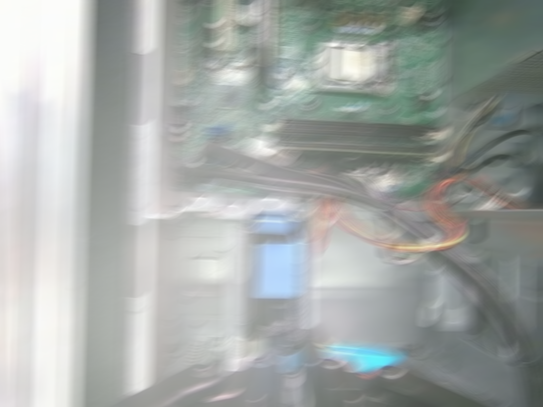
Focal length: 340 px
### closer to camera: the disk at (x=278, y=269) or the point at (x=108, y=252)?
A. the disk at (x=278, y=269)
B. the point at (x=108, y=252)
B.

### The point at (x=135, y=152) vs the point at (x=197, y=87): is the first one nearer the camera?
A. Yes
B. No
A.

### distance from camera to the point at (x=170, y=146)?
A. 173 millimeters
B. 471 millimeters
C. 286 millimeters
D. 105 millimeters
C.

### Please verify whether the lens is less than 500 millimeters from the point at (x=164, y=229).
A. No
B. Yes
B.

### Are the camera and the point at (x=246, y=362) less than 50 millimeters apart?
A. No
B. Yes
A.

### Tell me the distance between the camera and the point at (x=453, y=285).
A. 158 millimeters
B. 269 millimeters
B.

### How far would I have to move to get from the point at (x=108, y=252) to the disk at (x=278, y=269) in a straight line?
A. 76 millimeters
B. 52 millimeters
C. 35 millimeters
A.

